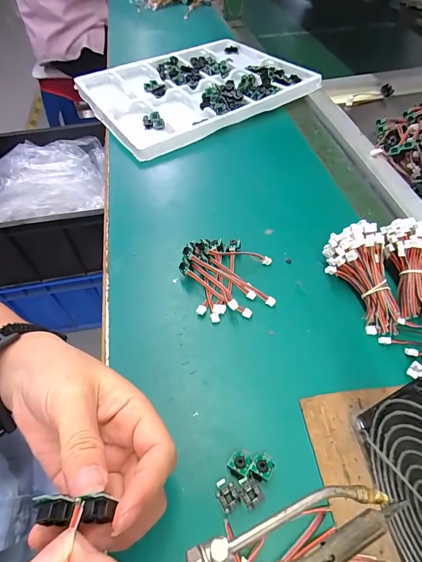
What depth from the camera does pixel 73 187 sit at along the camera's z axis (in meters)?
0.829

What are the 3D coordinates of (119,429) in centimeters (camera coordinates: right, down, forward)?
(-5.0, 8.1, 17.7)

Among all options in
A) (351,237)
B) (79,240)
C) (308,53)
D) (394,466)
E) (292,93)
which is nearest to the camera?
(394,466)

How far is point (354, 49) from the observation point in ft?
3.385

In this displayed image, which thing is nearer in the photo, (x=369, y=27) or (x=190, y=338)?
(x=190, y=338)

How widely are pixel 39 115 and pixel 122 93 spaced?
1.950 m

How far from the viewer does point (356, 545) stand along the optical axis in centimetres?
12.0

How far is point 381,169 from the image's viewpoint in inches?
17.45

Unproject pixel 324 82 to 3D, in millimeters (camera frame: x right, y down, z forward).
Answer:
(205, -359, 569)

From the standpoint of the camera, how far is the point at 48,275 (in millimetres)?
857

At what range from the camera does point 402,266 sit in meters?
0.321

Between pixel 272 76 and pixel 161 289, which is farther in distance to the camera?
pixel 272 76

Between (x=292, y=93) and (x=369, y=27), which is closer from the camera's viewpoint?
(x=292, y=93)

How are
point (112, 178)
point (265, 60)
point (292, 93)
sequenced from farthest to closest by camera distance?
1. point (265, 60)
2. point (292, 93)
3. point (112, 178)

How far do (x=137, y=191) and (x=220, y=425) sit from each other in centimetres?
31.9

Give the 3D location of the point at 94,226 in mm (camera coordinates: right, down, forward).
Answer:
(-276, -129, 745)

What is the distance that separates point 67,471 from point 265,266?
0.853ft

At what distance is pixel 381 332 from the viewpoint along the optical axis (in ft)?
0.994

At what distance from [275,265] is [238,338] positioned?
3.77 inches

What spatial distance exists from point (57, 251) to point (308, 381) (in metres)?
0.728

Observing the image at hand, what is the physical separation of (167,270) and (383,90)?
0.552 meters

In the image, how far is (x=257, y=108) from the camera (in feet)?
1.707

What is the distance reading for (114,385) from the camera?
188 millimetres
